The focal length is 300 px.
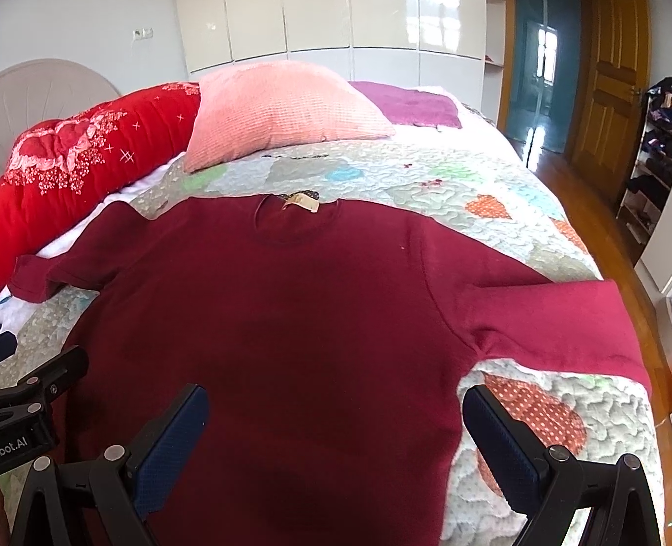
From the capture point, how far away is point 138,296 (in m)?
0.259

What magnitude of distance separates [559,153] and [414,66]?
2097 mm

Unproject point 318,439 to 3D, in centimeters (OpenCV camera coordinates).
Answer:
(-1.0, 9.6, 15.8)

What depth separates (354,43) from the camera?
1.551 meters

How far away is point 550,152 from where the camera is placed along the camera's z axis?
2.478 meters

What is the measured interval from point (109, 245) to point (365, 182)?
35.5 cm

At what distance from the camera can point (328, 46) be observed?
159.3cm

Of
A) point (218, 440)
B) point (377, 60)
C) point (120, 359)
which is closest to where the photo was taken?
point (218, 440)

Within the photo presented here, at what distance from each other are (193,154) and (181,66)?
2.067 m

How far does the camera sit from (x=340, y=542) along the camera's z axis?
0.109 meters

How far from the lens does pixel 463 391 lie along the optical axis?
0.186 meters

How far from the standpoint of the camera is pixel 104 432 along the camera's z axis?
0.484 feet

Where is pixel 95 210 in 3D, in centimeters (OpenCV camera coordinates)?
(-48.6, -14.2, 46.8)

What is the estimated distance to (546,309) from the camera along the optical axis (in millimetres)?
200

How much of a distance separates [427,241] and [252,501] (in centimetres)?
26.7

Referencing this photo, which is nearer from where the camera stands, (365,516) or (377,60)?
(365,516)

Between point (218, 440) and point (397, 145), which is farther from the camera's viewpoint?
point (397, 145)

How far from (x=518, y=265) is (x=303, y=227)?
0.232 metres

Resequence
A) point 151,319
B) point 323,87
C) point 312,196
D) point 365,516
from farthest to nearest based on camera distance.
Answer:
point 323,87, point 312,196, point 151,319, point 365,516

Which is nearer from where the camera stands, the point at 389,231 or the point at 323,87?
the point at 389,231

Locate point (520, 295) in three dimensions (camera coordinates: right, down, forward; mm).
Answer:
(148, 15, 212)

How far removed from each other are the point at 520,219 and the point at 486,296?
0.628 ft

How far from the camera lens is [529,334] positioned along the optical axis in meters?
0.196
